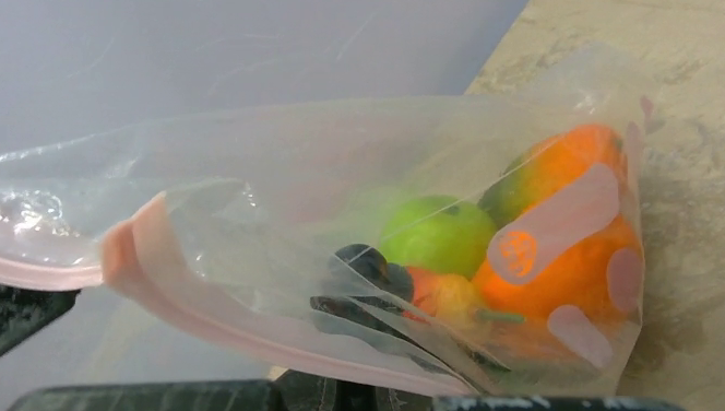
est. distance the surface at (x=587, y=44) to the surface at (x=165, y=174) ... 36.6 cm
estimated 3D distance, the surface at (x=156, y=349) to the surface at (x=709, y=45) ... 55.2 cm
range to the surface at (x=165, y=174) ... 42.1 cm
depth at the surface at (x=587, y=44) ... 36.4 cm
